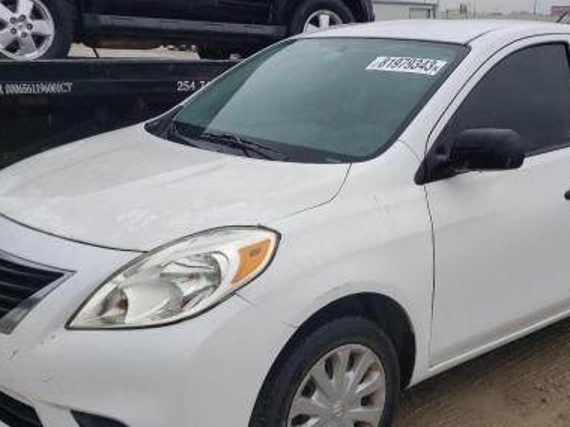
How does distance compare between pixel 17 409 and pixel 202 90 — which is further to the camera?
pixel 202 90

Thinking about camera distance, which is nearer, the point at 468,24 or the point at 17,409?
the point at 17,409

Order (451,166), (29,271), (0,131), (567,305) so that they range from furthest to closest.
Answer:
1. (0,131)
2. (567,305)
3. (451,166)
4. (29,271)

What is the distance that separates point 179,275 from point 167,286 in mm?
46

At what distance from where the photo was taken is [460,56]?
10.8 ft

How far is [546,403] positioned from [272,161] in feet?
5.47

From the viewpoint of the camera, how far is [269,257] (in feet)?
8.12

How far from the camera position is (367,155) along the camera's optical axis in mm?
2963

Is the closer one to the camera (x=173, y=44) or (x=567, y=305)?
(x=567, y=305)

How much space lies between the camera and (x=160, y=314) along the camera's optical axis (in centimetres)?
235

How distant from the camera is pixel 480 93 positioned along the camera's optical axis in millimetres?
3274

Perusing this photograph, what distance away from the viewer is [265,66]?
12.9ft

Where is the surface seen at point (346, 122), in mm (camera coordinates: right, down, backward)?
(243, -356, -3217)

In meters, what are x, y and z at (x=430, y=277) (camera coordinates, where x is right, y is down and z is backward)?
(0.53, 0.23, -2.91)

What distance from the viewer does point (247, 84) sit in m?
3.83

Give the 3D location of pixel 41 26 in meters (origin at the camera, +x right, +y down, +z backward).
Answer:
(-1.66, -1.27, -5.79)

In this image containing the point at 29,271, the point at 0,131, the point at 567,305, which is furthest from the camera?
the point at 0,131

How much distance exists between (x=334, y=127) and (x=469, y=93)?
1.81 ft

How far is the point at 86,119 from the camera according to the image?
5618 mm

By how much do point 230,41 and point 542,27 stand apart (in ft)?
12.3

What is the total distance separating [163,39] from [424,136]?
160 inches

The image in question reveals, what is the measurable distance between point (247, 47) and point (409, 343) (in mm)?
4966

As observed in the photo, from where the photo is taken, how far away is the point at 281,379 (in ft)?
8.23
